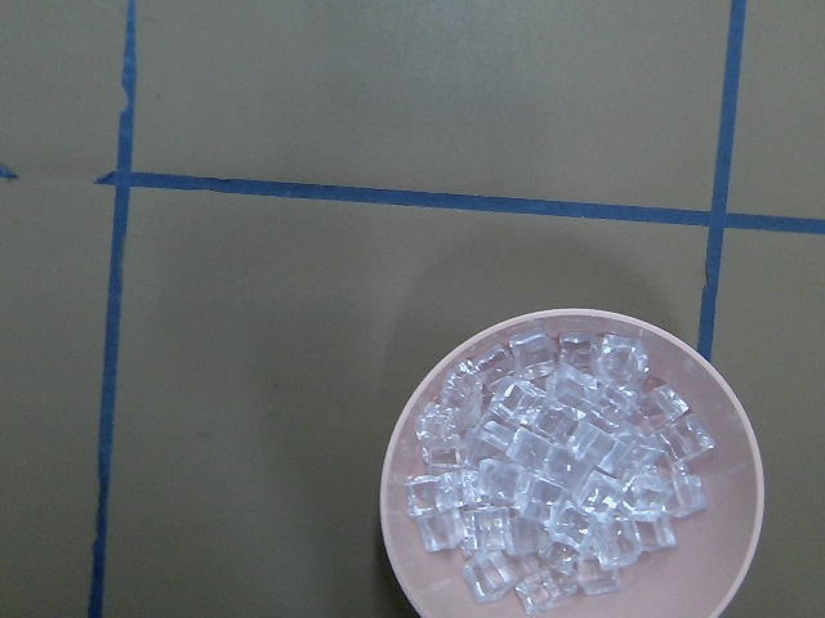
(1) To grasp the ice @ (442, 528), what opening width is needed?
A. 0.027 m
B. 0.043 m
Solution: A
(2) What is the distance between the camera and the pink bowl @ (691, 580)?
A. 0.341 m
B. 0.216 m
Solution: A
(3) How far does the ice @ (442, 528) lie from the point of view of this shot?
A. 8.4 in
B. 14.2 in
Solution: B
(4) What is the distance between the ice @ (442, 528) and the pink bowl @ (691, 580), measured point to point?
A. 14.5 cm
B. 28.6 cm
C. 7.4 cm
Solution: A
